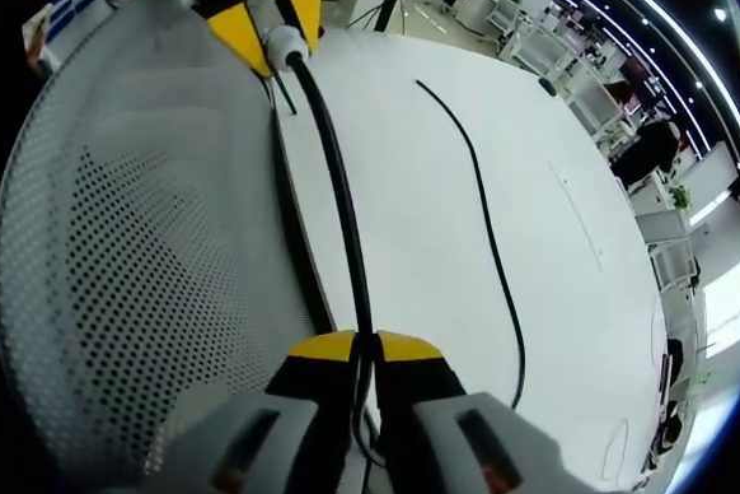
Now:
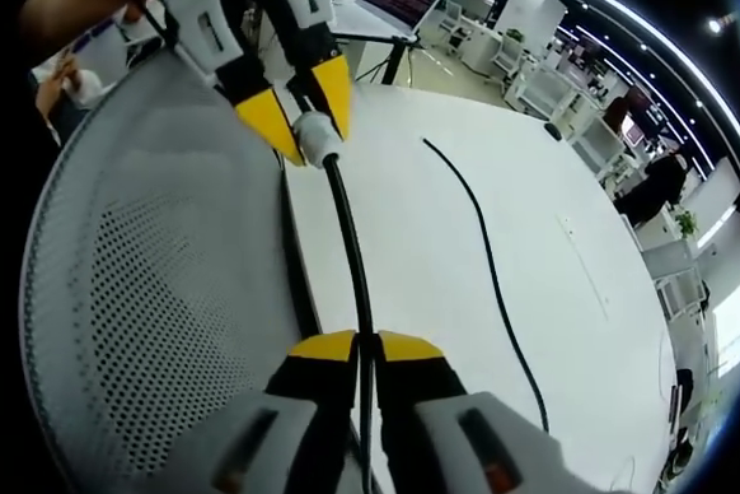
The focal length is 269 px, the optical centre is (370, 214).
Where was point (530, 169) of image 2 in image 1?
[525, 119]
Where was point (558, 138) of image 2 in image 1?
[553, 93]
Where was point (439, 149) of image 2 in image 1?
[431, 90]
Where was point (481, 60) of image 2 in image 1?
[476, 18]
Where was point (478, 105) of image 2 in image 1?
[473, 55]
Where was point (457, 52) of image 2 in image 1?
[451, 10]
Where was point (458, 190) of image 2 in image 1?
[450, 129]
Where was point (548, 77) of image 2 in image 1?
[545, 38]
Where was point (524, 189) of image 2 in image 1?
[518, 135]
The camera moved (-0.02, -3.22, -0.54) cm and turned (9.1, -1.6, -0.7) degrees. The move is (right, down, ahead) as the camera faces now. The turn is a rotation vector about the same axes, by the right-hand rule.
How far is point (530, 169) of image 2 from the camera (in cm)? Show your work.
Match in image 1: (525, 119)
Lens distortion: too large to triangulate
Depth: about 62.3 cm
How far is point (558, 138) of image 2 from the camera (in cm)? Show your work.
Match in image 1: (553, 93)
Lens distortion: too large to triangulate
Depth: about 89.5 cm
